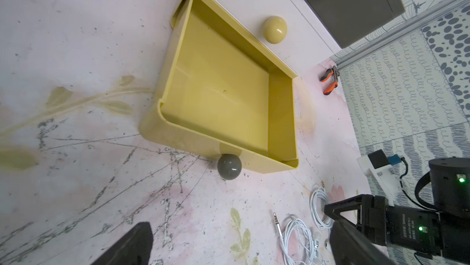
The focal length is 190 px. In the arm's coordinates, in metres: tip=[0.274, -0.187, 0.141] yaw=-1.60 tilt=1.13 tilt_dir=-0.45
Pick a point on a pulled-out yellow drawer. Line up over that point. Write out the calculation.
Pulled-out yellow drawer: pixel (176, 138)
Where the gripper would land: (155, 234)
Gap right in the image ≈ -0.008 m, ignoring height (the point only appears right of the landing spot because of the viewpoint)
Gap up in the image ≈ 0.078 m
Image right, in the arm's axes = (cos(yaw), sin(yaw)) = (cos(-1.60), sin(-1.60)) = (-0.029, -1.000)
Image up, in the arm's axes = (-sin(yaw), cos(yaw)) = (1.000, -0.029)
Move = gap right * image right + gap up * image up = -0.008 * (-0.029, -1.000) + 0.078 * (1.000, -0.029) = (0.078, 0.006) m
Goal = tip + move = (0.274, -0.187) + (0.078, 0.006) = (0.352, -0.181) m
Length of the move = sqrt(0.078^2 + 0.006^2) = 0.078 m
Lined up before moving (within 0.02 m)? 0.078 >= 0.02, so no
